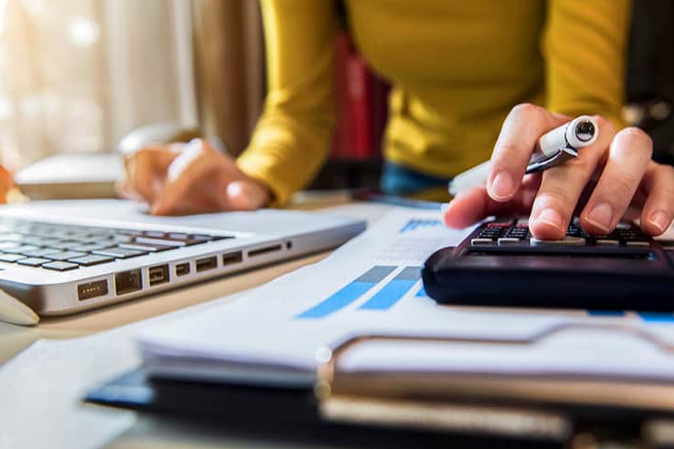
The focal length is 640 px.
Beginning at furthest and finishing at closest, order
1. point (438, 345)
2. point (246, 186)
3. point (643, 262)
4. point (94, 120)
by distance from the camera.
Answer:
point (94, 120), point (246, 186), point (643, 262), point (438, 345)

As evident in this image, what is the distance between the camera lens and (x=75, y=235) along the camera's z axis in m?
0.46

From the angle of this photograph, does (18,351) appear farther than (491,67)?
No

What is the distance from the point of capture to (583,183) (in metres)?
0.39

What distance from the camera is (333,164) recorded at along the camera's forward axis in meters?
1.67

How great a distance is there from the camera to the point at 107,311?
0.35m

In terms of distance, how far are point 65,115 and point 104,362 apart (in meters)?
1.31

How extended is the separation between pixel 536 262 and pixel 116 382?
0.17 m

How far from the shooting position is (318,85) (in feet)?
3.18

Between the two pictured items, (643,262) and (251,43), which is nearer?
(643,262)

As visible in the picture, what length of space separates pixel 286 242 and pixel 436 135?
2.26 ft

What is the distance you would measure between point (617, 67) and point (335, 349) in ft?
2.16

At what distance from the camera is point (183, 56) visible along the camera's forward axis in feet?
5.27

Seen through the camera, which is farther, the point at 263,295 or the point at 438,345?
the point at 263,295

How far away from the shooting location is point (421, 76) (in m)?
1.02

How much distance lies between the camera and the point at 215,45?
158cm

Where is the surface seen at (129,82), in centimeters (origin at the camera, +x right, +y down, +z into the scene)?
(-50, -34, 153)

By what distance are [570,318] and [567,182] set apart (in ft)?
0.51

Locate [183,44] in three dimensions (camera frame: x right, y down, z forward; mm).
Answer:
(-386, -451, 1596)

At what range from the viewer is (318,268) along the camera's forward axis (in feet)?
1.13

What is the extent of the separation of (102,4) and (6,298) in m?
1.34

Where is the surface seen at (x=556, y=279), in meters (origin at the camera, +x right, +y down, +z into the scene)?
(0.09, 0.02, 0.25)

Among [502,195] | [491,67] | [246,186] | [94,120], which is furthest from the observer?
[94,120]
